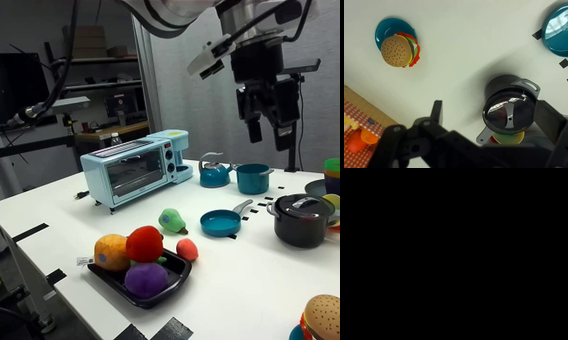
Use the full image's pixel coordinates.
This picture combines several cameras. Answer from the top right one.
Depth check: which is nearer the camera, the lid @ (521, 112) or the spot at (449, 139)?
the spot at (449, 139)
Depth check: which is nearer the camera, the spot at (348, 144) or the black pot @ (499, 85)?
the black pot @ (499, 85)
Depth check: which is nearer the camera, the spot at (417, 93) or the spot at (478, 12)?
the spot at (478, 12)
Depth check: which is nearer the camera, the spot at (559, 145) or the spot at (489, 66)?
the spot at (559, 145)
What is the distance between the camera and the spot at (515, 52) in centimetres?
41.0 centimetres
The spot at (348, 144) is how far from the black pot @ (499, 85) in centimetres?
45.3 centimetres
